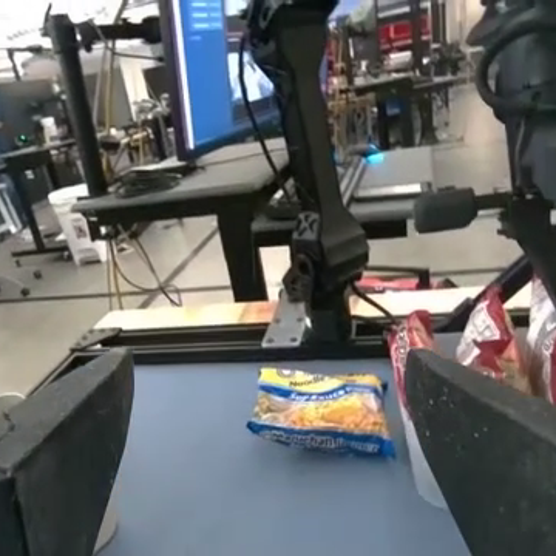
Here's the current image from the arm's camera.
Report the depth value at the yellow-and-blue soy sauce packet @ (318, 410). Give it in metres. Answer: 0.470 metres
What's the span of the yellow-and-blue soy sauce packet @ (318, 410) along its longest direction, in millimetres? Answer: 119 millimetres
